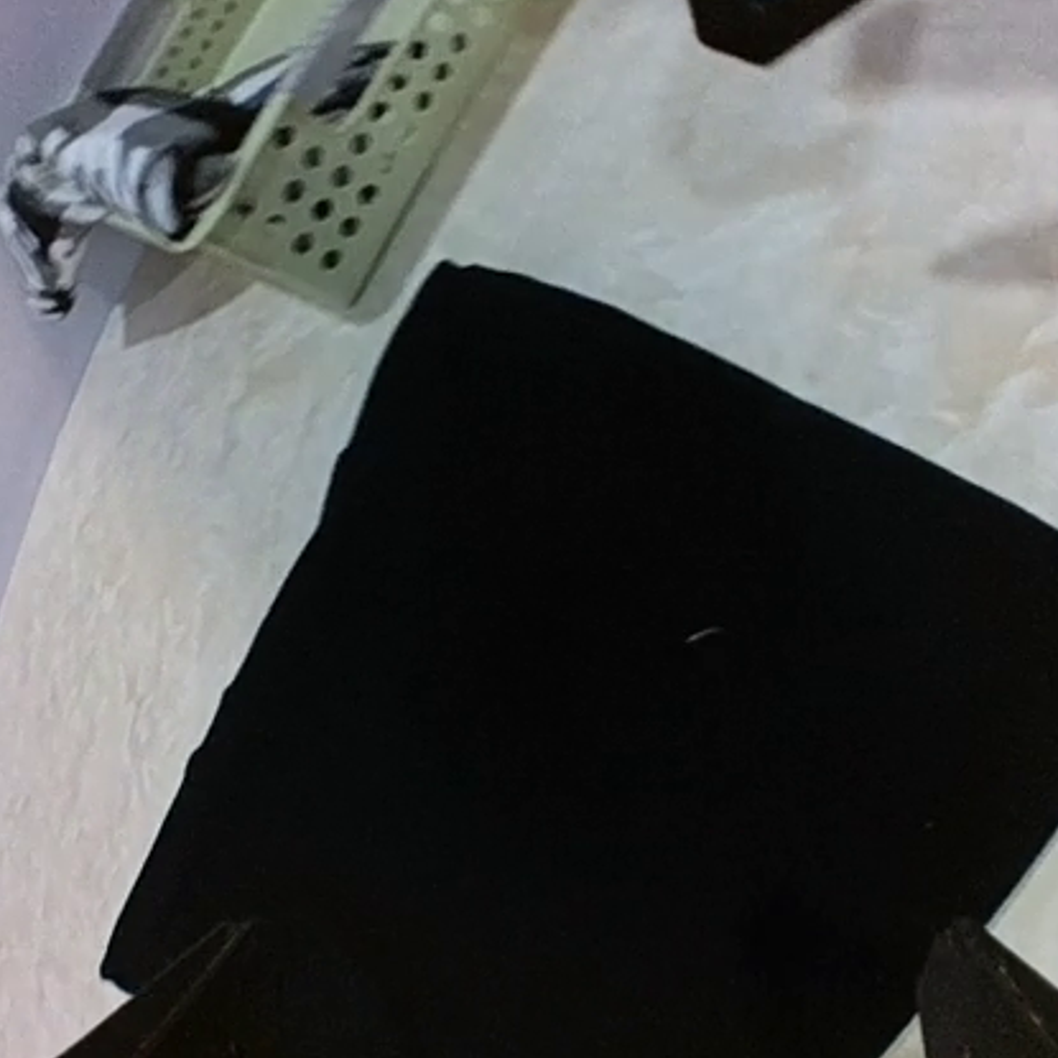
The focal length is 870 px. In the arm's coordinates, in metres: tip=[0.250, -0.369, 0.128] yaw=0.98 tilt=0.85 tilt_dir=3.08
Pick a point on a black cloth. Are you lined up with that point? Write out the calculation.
Black cloth: at (656, 699)
Going straight down, the gripper lands at: (848, 870)
Error right in the image: about -0.048 m
Error up in the image: about 0.045 m
Image right, in the arm's axes = (cos(yaw), sin(yaw)) = (cos(0.98), sin(0.98)) = (0.557, 0.830)
Image up, in the arm's axes = (-sin(yaw), cos(yaw)) = (-0.830, 0.557)
Move = error right * image right + error up * image up = -0.048 * (0.557, 0.830) + 0.045 * (-0.830, 0.557) = (-0.064, -0.015) m
Goal = tip + move = (0.250, -0.369) + (-0.064, -0.015) = (0.186, -0.384) m
Length of the move = sqrt((-0.064)^2 + (-0.015)^2) = 0.066 m
Lined up (within 0.02 m)? 0.066 >= 0.02, so no
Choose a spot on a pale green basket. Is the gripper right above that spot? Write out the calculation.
Pale green basket: at (309, 210)
Going straight down, the gripper lands at: (848, 870)
Error right in the image: about -0.167 m
Error up in the image: about 0.222 m
Image right, in the arm's axes = (cos(yaw), sin(yaw)) = (cos(0.98), sin(0.98)) = (0.557, 0.830)
Image up, in the arm's axes = (-sin(yaw), cos(yaw)) = (-0.830, 0.557)
Move = error right * image right + error up * image up = -0.167 * (0.557, 0.830) + 0.222 * (-0.830, 0.557) = (-0.277, -0.015) m
Goal = tip + move = (0.250, -0.369) + (-0.277, -0.015) = (-0.027, -0.384) m
Length of the move = sqrt((-0.277)^2 + (-0.015)^2) = 0.277 m
Lined up (within 0.02 m)? 0.277 >= 0.02, so no
